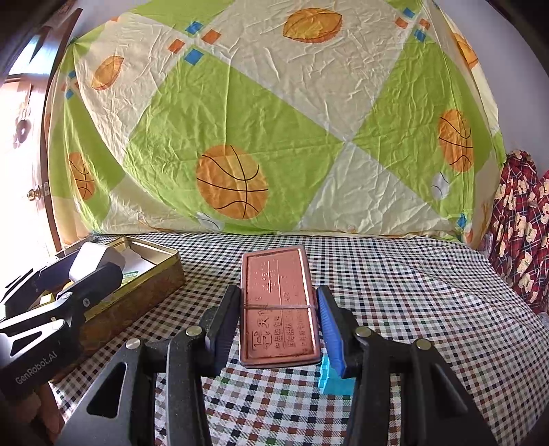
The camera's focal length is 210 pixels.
From the lens, the flat copper-coloured case located at x=277, y=302 is about 11.0 centimetres away.
Seen from the camera, the tin located at x=144, y=298 lies at a depth of 22.9 centimetres.
The spot at pixel x=394, y=236 and the spot at pixel x=234, y=379 differ in depth, and the closer of them is the spot at pixel x=234, y=379.
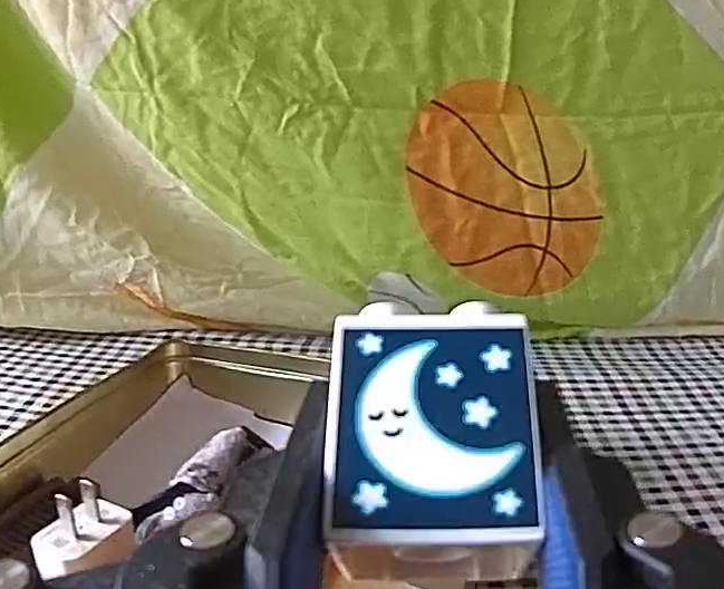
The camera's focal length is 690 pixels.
From the lens, the spot at pixel x=186, y=418 is about 37.3 centimetres away.
Seen from the camera, the spot at pixel x=60, y=96 lies at a depth of 46.5 centimetres.
The spot at pixel x=64, y=540 and the spot at pixel x=64, y=479 differ in depth, and the closer of them is the spot at pixel x=64, y=540.
